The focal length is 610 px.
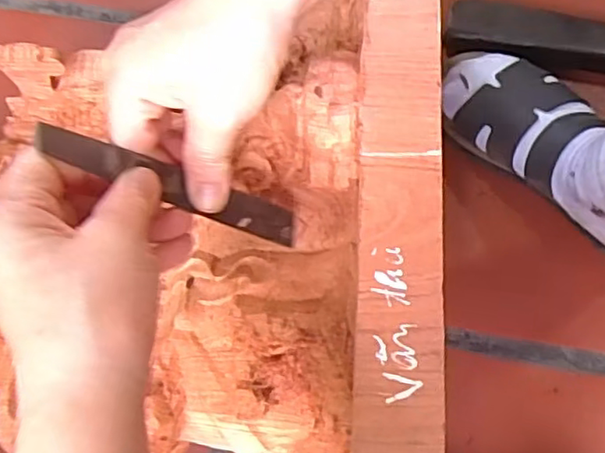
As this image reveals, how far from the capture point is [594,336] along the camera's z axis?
0.494 metres

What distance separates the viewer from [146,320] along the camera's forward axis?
0.712 feet

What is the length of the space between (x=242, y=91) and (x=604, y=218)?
1.001 ft

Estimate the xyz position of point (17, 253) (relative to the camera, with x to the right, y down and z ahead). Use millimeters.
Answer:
(-101, 10, 217)

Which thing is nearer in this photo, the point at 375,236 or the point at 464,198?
the point at 375,236

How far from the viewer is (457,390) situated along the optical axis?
1.575 feet

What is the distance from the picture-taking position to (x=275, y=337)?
1.071ft

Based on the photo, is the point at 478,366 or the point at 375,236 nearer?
the point at 375,236

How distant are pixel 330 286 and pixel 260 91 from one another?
0.117 meters

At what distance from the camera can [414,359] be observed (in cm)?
26.9

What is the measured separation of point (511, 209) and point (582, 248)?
0.214 ft

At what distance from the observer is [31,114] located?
1.559ft

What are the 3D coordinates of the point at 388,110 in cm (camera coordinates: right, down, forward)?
(4.3, -5.8, 30.6)

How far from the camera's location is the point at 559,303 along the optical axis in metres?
0.501

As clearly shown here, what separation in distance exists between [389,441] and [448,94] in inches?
13.11

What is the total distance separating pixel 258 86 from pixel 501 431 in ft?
1.146

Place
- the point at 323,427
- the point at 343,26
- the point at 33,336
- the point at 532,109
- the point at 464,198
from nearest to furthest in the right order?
1. the point at 33,336
2. the point at 323,427
3. the point at 343,26
4. the point at 532,109
5. the point at 464,198

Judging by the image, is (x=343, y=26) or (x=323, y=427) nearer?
(x=323, y=427)

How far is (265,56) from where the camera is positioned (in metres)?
0.250

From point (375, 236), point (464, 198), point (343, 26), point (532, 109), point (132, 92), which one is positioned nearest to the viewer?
point (132, 92)

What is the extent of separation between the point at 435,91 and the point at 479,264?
0.243m

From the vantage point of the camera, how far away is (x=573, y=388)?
0.483 metres

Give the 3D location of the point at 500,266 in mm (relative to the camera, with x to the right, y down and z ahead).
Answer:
(165, 34, 510)
